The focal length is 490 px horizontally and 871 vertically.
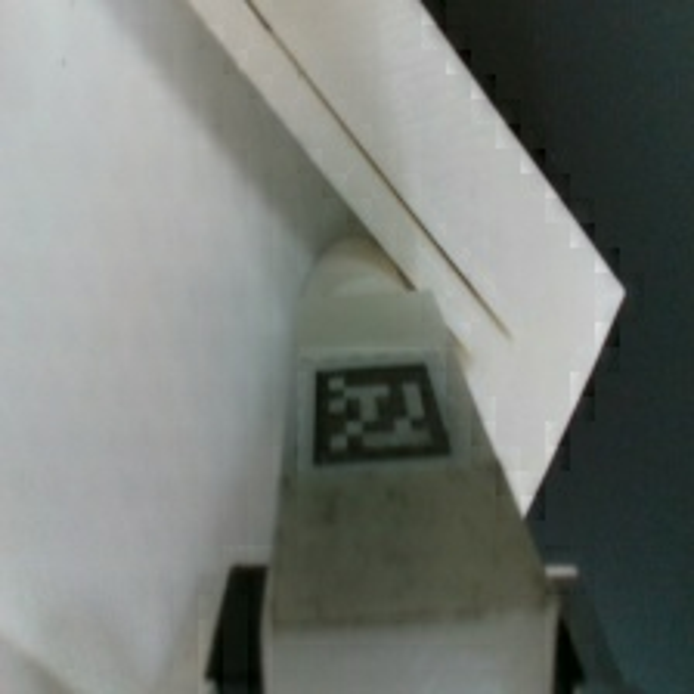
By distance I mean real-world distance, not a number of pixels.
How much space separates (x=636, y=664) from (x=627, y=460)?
0.047m

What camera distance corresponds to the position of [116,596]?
0.488 ft

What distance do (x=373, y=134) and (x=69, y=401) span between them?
9.6 centimetres

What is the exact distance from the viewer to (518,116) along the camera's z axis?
0.446ft

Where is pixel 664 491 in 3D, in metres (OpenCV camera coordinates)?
(0.103, 0.028, 0.162)

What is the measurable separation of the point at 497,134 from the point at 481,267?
0.67 inches

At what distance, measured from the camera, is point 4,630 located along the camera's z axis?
148 millimetres

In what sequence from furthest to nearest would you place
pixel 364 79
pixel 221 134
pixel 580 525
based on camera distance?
pixel 580 525, pixel 221 134, pixel 364 79

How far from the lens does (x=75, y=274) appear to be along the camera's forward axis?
13.1 centimetres

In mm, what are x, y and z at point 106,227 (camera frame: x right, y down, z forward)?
(-65, -17, 130)

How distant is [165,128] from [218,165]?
0.55 inches

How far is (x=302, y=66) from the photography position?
10.2 cm

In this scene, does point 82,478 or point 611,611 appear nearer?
point 82,478

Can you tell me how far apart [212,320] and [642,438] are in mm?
136

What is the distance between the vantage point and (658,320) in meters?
0.151

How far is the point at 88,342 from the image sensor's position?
135mm

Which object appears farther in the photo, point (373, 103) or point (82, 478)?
point (82, 478)

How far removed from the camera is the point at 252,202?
13.2cm

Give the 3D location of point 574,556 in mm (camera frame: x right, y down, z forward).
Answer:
(74, 40, 164)

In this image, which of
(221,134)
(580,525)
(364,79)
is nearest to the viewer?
(364,79)

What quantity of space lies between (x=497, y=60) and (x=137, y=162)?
96 mm

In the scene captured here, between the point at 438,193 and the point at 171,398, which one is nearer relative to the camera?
the point at 438,193

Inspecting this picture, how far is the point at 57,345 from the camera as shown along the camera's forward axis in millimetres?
134
